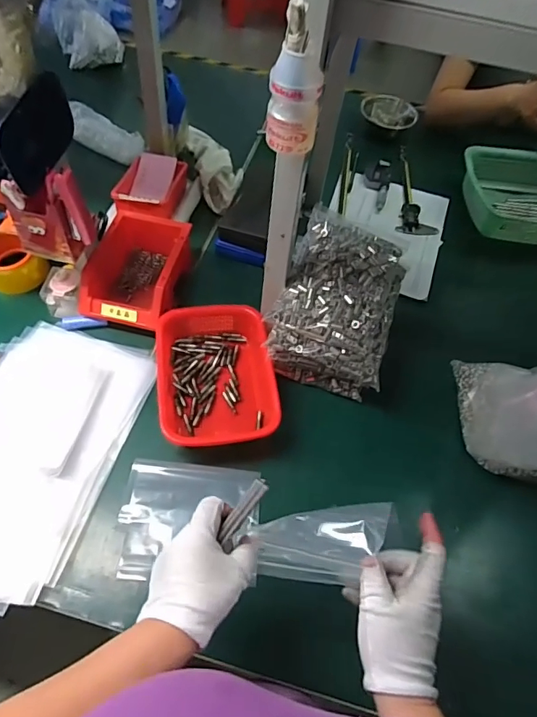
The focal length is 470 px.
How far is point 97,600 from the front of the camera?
528 millimetres

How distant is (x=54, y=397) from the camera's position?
65.0cm

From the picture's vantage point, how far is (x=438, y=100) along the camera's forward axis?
105.6 cm

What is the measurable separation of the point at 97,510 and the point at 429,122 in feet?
3.44

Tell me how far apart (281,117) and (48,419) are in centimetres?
48.2

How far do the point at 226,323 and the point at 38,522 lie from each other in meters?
0.36

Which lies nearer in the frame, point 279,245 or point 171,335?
point 279,245

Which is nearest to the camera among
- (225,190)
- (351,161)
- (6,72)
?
(6,72)

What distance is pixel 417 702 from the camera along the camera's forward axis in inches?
13.97

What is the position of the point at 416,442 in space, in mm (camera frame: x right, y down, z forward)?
(226, 128, 720)

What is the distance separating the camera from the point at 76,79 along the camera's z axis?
1.08 meters

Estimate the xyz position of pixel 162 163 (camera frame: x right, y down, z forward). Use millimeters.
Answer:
(-195, -359, 866)

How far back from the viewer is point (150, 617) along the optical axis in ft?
1.25

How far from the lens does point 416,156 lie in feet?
3.38

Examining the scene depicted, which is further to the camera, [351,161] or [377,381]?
[351,161]

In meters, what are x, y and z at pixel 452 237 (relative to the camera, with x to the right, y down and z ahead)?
(0.360, -0.237, 0.919)

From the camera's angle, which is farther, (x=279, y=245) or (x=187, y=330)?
(x=187, y=330)

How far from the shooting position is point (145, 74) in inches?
30.92

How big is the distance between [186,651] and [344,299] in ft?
1.43

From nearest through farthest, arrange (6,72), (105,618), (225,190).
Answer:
1. (6,72)
2. (105,618)
3. (225,190)

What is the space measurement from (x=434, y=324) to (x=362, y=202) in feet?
0.98

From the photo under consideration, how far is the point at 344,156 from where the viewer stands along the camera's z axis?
101.4 cm

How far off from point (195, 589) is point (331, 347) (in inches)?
13.51
